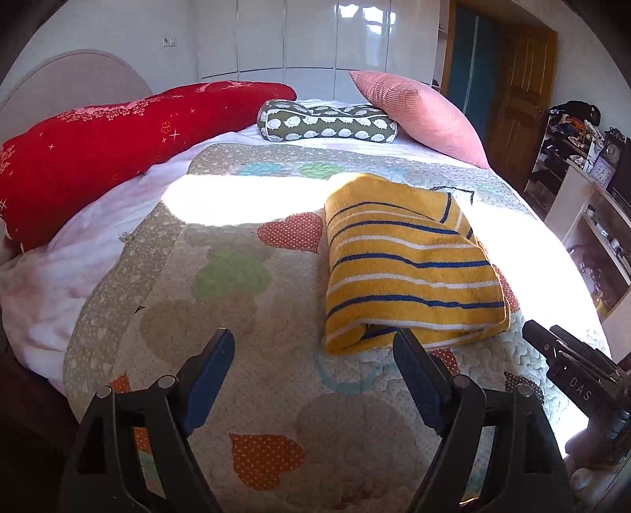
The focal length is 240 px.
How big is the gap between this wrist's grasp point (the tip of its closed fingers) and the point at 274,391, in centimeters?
9.2

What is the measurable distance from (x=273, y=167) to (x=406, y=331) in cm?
45.3

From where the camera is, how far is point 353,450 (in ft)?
0.489

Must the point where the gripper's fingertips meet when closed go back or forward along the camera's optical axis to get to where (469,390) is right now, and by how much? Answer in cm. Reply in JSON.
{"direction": "back", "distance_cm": 6.8}

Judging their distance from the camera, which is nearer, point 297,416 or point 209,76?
point 297,416

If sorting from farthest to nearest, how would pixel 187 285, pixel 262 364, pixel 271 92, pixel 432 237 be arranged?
pixel 271 92, pixel 187 285, pixel 432 237, pixel 262 364

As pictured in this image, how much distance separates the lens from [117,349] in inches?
6.95

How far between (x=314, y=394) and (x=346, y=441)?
49mm

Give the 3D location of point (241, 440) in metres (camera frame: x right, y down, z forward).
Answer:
(-0.057, 0.139, 0.151)

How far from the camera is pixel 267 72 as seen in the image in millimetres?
1563

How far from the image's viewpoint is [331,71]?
1531 millimetres

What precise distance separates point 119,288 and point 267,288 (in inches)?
7.94

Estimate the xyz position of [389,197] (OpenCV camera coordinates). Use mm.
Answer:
(94, -84, 281)

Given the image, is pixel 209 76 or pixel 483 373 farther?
pixel 209 76

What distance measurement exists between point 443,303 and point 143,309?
12.14 inches

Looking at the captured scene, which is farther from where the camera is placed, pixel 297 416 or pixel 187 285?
pixel 187 285

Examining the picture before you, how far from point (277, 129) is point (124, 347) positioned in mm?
602

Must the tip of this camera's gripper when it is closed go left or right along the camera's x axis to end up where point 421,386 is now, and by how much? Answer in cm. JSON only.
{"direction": "right", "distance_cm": 4.1}

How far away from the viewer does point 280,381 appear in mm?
188

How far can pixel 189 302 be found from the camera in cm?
24.2

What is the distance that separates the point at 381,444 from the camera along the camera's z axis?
0.150 m

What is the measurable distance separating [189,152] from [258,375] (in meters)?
0.604

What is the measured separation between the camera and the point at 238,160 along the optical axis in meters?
0.494

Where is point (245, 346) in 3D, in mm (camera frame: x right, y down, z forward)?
(-63, 74, 210)

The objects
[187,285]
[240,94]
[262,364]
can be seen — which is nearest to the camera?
[262,364]

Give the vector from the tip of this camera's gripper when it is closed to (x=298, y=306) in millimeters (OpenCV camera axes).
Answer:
(-16, 6, 117)

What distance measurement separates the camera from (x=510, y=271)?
0.928 ft
